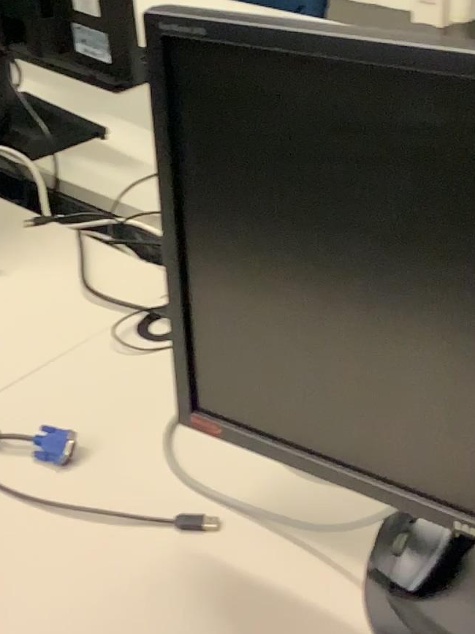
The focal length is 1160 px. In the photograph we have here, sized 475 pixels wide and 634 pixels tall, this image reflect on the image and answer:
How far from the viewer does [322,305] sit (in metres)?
0.86

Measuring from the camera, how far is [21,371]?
1280 millimetres

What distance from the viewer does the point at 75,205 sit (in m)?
1.64

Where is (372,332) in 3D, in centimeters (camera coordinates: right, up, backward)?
(10, -1, -85)

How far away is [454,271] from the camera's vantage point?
0.78 metres

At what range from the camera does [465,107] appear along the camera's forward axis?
0.72 meters

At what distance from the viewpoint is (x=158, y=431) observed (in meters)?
1.18

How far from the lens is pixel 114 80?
1.99m

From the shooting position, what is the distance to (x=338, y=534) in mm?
1050

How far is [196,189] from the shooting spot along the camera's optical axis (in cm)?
88

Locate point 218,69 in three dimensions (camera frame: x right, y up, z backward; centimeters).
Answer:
(-1, 18, -82)
